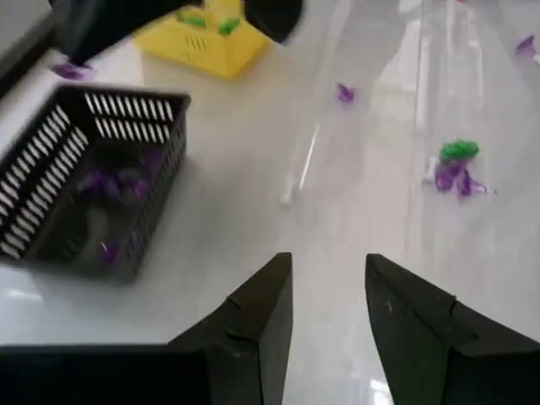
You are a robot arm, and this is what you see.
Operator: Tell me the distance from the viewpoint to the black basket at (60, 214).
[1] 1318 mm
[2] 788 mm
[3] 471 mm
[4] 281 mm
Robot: 4
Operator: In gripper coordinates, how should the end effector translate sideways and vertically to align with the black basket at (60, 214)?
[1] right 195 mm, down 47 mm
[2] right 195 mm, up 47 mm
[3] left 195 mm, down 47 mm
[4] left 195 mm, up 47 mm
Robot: 3
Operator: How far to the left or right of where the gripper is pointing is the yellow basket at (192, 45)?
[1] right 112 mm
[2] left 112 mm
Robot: 2
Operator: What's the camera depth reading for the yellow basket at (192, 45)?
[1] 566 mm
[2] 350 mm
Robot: 2
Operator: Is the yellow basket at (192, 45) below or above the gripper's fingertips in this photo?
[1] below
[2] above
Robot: 2
